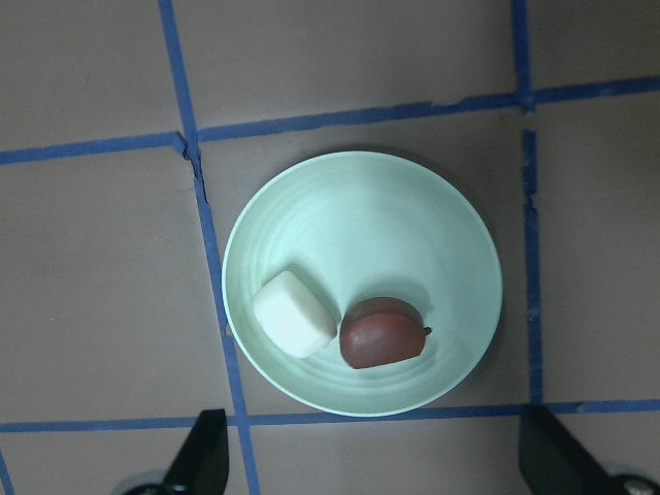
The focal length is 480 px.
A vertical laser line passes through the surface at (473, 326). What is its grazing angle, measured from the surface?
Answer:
~53°
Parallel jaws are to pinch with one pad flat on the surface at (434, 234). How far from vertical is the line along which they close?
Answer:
~14°
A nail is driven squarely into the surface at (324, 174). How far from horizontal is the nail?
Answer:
~52°
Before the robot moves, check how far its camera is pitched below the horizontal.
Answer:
~75°
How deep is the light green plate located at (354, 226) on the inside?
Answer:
~0.9 inches
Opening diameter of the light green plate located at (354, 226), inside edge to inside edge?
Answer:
~7.6 inches
